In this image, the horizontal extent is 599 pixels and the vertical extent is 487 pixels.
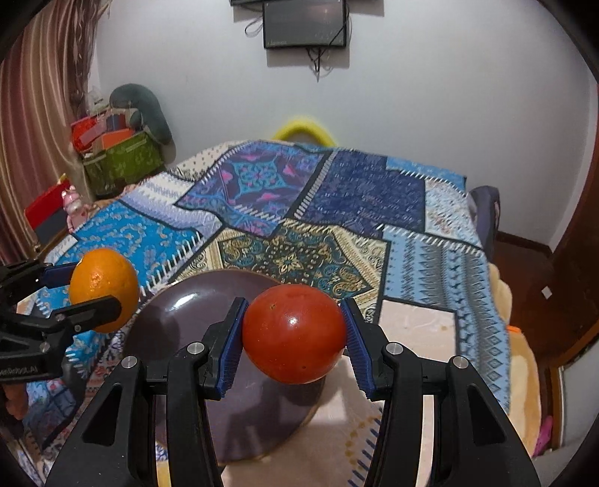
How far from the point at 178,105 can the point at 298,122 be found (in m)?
0.79

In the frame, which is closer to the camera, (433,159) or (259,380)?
(259,380)

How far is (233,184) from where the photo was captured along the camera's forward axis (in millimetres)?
401

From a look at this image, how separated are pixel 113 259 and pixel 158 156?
158.9 centimetres

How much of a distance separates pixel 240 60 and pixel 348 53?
55.9cm

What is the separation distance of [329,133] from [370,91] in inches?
12.80

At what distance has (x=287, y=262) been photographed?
0.946 ft

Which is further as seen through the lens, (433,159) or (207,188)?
(433,159)

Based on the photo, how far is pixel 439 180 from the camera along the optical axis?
0.38 meters

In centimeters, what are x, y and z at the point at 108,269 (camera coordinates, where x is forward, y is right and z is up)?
(12.6, -13.2, -1.5)

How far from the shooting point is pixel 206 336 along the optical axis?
84mm

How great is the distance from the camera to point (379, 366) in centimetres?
6.8

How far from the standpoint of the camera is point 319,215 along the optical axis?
359mm

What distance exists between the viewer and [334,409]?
0.15 meters

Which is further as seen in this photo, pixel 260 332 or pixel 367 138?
pixel 367 138

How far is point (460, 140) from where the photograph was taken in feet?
2.95

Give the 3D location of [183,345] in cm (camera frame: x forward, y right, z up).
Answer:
(19.5, -10.7, -9.5)

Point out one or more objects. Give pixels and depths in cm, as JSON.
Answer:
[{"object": "orange", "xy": [104, 285], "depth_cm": 11.9}, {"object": "red tomato", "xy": [294, 333], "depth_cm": 8.9}]
